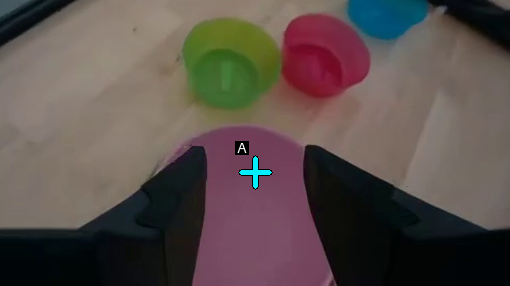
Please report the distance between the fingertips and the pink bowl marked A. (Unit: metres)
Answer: 0.228 m
